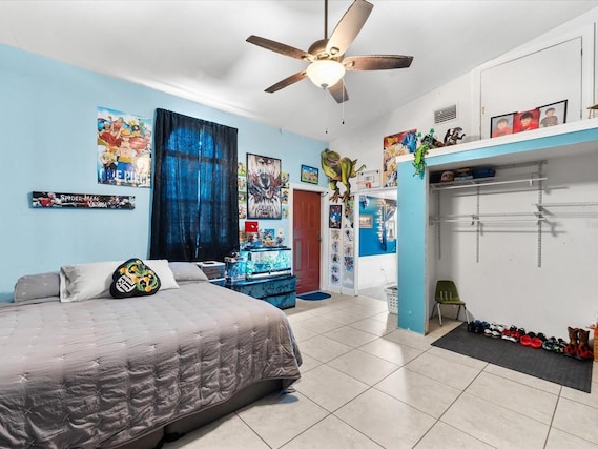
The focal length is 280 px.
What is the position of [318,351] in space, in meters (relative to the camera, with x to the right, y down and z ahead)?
(0.20, 1.29, 2.85)

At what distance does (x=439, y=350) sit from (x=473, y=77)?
330cm

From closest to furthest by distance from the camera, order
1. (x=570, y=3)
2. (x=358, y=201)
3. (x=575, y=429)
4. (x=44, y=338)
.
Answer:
(x=44, y=338)
(x=575, y=429)
(x=570, y=3)
(x=358, y=201)

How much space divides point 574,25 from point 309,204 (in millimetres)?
3831

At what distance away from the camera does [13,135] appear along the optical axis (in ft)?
8.04

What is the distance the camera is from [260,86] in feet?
11.2

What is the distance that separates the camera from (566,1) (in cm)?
267

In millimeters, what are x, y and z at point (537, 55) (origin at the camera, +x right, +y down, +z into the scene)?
(2592, -1844, 3139)

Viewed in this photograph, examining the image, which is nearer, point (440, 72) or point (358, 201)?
point (440, 72)

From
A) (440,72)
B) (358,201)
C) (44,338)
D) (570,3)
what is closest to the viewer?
(44,338)

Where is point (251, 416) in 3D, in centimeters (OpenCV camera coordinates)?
(-32, 129, 186)

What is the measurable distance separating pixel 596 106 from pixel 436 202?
1744 mm

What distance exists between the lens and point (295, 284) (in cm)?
454

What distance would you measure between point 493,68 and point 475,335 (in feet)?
10.4

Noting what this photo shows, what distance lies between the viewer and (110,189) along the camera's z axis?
2983 mm

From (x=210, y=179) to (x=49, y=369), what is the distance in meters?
2.82

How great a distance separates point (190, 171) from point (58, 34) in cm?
170

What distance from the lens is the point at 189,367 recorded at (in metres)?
1.63

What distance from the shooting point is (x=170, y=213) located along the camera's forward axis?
3.38 m

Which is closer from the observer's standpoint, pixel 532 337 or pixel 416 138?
pixel 532 337

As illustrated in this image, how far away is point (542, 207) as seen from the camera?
3.19 metres

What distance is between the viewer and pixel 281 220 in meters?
4.65
